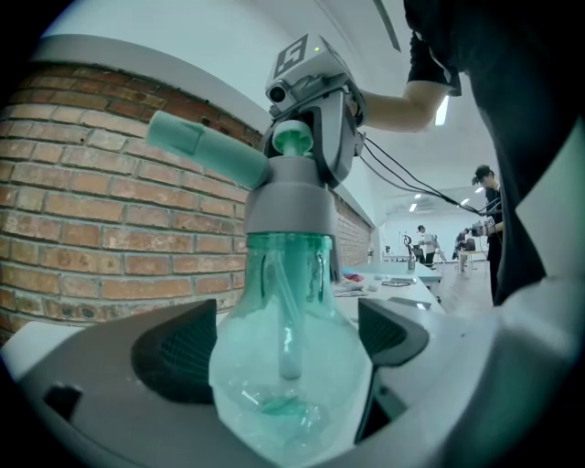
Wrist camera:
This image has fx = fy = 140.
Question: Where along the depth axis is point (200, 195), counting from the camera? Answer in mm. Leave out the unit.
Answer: 349

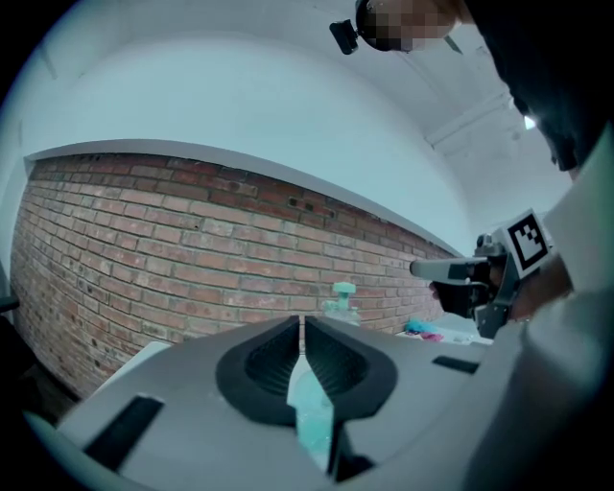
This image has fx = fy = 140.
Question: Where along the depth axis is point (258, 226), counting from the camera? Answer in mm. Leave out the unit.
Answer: 522

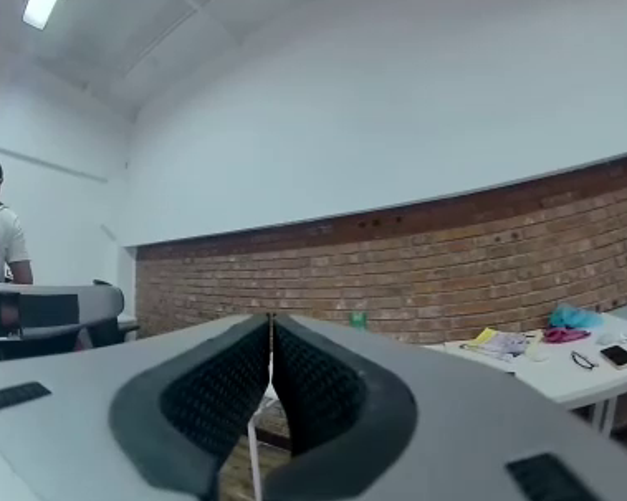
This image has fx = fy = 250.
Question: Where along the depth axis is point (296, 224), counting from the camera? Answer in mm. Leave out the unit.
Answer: 1474

